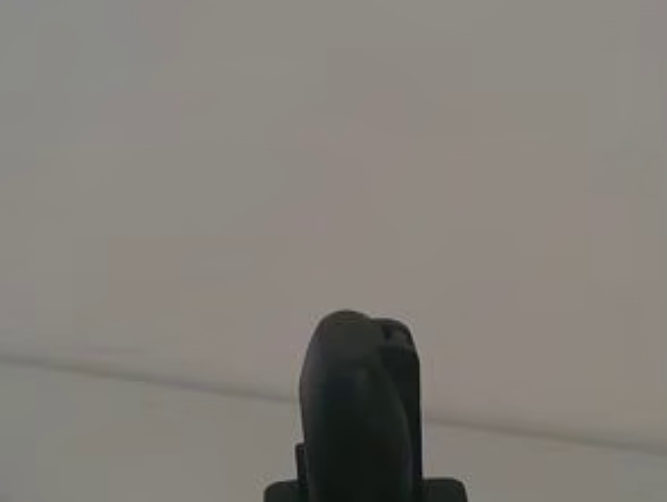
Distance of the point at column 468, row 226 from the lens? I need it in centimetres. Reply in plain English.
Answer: Relative to the camera, the point at column 468, row 226 sits at a depth of 45.5 cm.
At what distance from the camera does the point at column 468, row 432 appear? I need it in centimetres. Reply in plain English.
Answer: From the viewpoint of this photo, the point at column 468, row 432 is 43.8 cm away.
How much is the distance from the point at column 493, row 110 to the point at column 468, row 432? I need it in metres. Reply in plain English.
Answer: A string stretched from the point at column 493, row 110 to the point at column 468, row 432 would measure 0.157 m.
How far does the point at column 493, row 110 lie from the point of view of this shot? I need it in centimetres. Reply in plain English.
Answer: The camera sees the point at column 493, row 110 at a depth of 43.2 cm.
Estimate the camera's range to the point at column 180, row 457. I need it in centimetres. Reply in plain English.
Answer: Seen from the camera, the point at column 180, row 457 lies at a depth of 41.4 cm.
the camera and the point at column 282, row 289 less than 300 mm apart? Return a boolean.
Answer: false
